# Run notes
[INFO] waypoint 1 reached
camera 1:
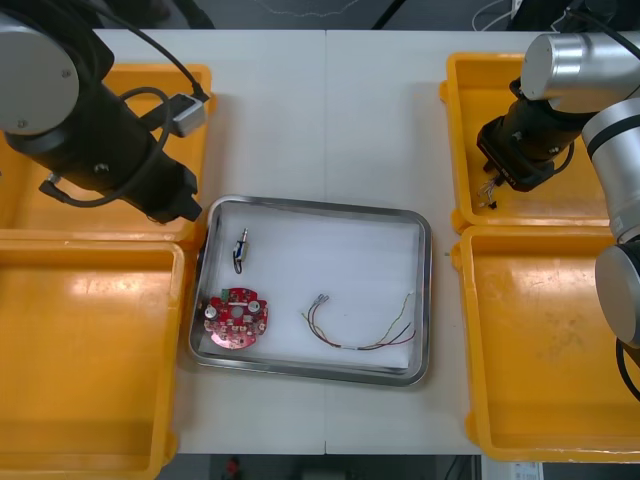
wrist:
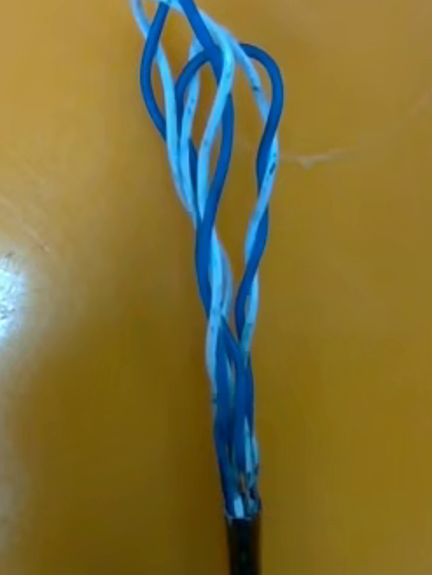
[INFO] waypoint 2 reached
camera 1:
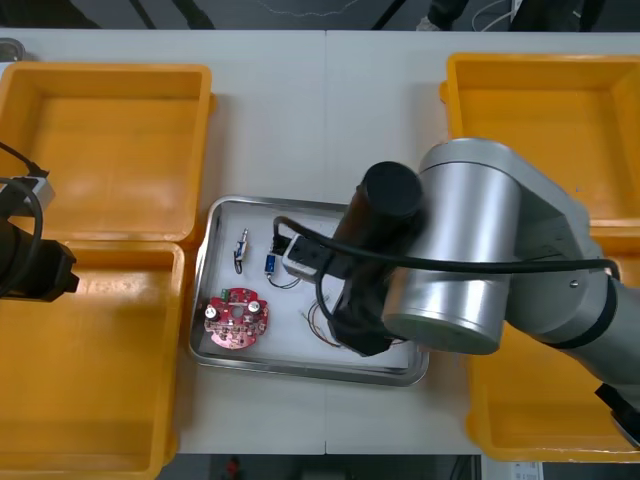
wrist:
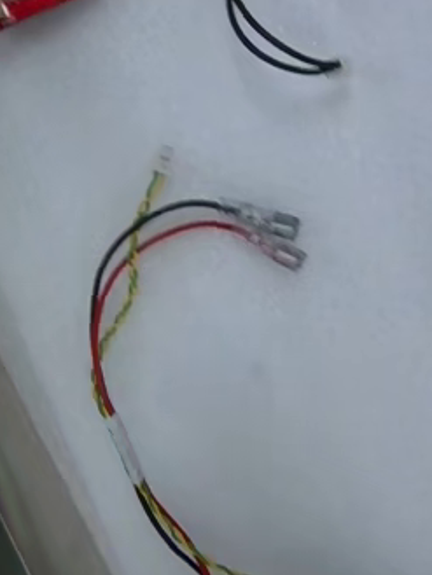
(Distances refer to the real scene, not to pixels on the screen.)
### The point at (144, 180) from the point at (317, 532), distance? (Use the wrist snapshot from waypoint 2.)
Going straight from the point at (144, 180) to the point at (317, 532) covers 12.0 cm.

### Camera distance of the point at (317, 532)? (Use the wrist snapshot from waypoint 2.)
Measured from the camera, the point at (317, 532) is 21.3 cm away.

